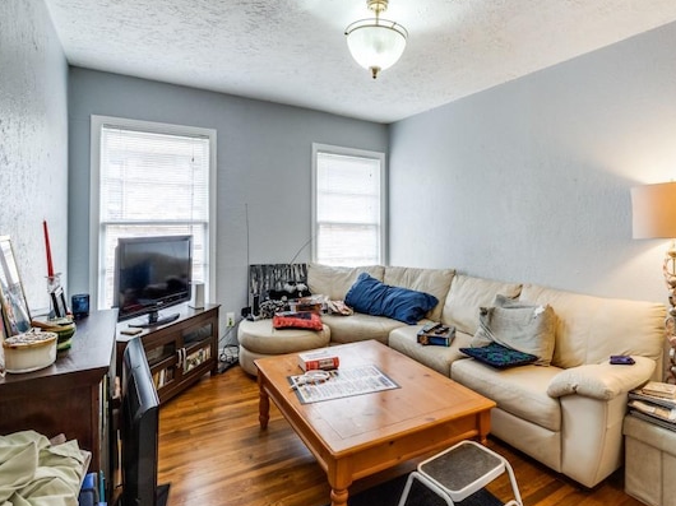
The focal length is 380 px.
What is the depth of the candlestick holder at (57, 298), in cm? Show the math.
Endpoints: (55, 273), (60, 318)
Actual size ~ 21.3 cm
Size in pixels = sqrt((60 - 55)**2 + (318 - 273)**2) = 45 px
Depth = focal length * actual size / size in pixels = 380 * 21.3 / 45 = 179.9 cm
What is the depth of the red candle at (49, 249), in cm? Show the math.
Endpoints: (45, 220), (51, 278)
Actual size ~ 31.0 cm
Size in pixels = sqrt((51 - 45)**2 + (278 - 220)**2) = 58 px
Depth = focal length * actual size / size in pixels = 380 * 31.0 / 58 = 203.1 cm
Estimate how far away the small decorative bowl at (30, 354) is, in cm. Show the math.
Endpoints: (3, 351), (57, 351)
Actual size ~ 16.0 cm
Size in pixels = 57 - 3 = 54 px
Depth = focal length * actual size / size in pixels = 380 * 16.0 / 54 = 112.6 cm
